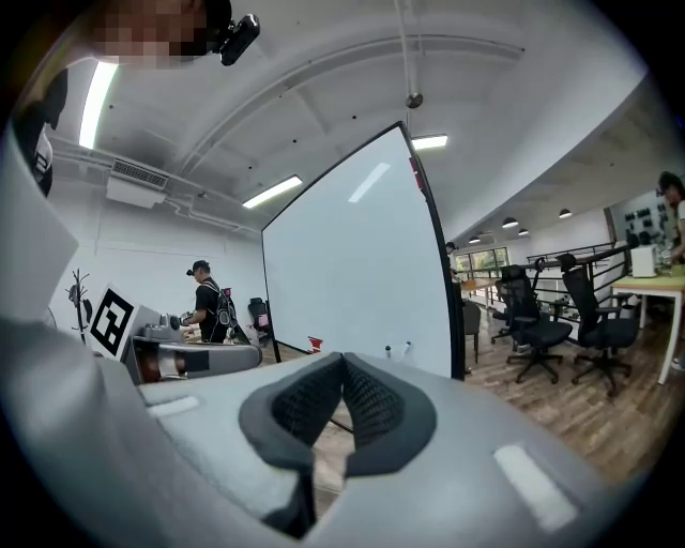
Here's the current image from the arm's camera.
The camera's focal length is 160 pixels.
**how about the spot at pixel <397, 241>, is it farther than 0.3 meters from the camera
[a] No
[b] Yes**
b

